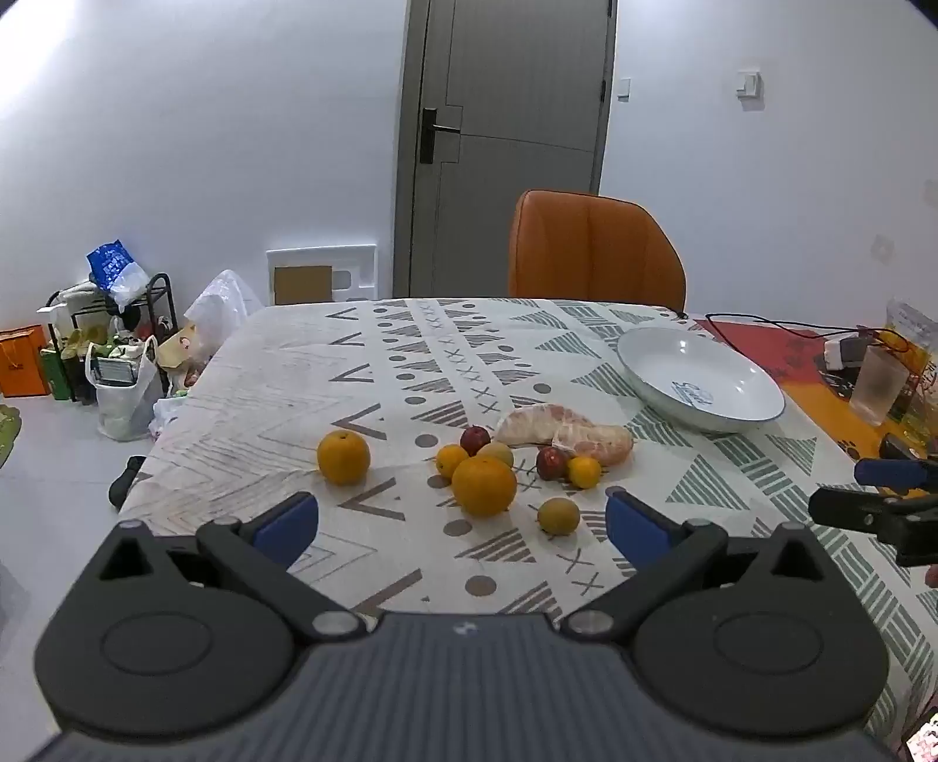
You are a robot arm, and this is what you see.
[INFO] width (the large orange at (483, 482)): 4.2 centimetres
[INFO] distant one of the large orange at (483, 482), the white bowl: The white bowl
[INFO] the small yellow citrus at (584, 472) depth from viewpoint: 30.8 centimetres
